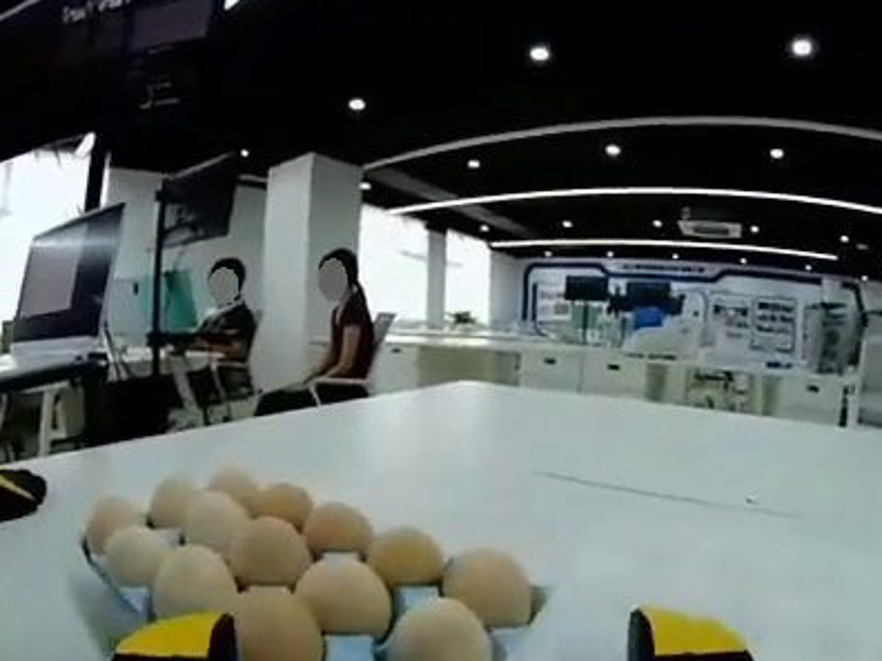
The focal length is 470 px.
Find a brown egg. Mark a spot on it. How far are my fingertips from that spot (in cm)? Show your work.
Where the fingertips would meet: pixel (470, 590), depth ≈ 12.8 cm
Brown egg: pixel (406, 557), depth ≈ 21.0 cm
Forward = object depth − fingertip depth = 21.0 − 12.8 = 8.2 cm
Right of the fingertips ≈ -2.3 cm
Down from the fingertips ≈ 1.8 cm
Distance = √(forward² + right² + down²) = √(8.2² + (-2.3)² + 1.8²) = 8.7 cm
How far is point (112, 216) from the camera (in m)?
0.59
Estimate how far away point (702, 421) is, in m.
0.78
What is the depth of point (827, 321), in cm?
237.3
